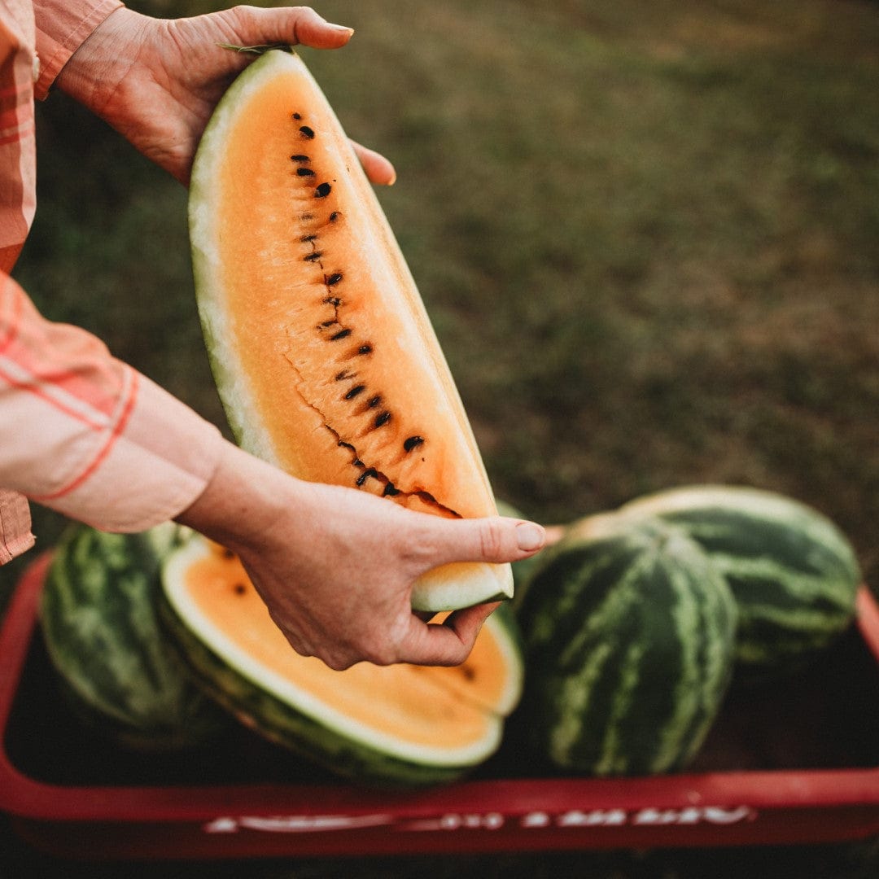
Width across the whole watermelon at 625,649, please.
0.169 meters

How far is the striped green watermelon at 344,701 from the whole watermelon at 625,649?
0.190 meters

